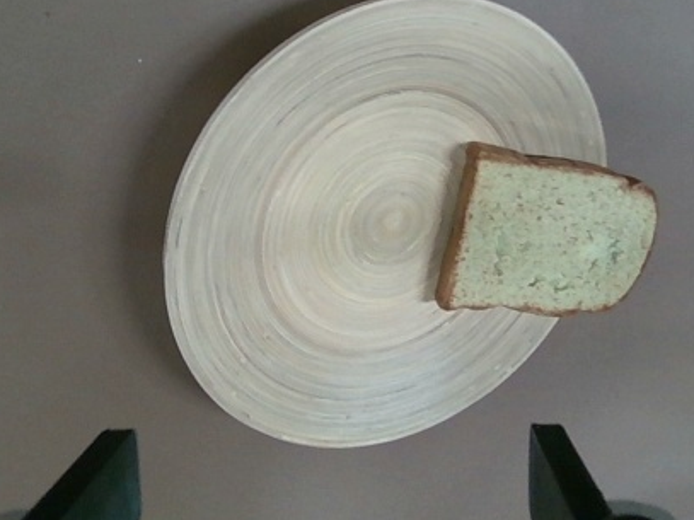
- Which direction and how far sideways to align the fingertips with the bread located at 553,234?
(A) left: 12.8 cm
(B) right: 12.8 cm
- B
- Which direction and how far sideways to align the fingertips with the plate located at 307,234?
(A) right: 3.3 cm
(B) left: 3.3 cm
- B
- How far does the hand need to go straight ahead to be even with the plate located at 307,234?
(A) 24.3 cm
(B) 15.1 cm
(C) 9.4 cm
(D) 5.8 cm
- A
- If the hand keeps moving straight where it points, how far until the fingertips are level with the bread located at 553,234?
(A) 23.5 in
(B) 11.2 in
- B
